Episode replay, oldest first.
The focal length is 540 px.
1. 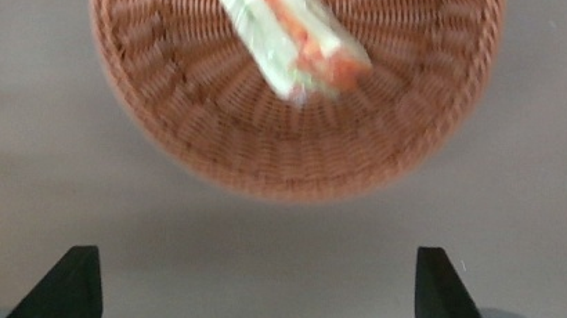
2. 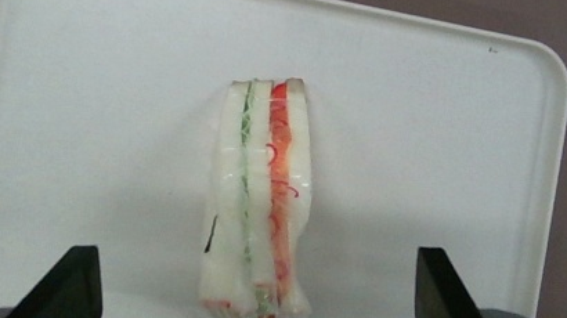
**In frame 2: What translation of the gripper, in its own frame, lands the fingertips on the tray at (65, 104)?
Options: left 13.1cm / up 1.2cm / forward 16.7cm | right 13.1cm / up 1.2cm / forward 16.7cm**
left 13.1cm / up 1.2cm / forward 16.7cm

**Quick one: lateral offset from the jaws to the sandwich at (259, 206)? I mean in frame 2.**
Left 0.9cm.

